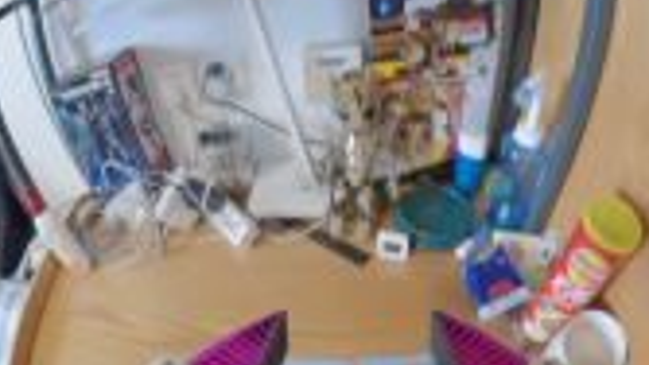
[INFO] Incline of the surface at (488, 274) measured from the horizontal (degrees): 12
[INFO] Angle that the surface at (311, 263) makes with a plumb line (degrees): 90
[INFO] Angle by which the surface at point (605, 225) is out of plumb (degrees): 89
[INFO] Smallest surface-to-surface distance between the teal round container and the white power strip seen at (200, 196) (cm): 21.1
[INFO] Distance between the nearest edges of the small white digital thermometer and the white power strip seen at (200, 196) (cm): 18.3
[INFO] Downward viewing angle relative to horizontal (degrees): 40
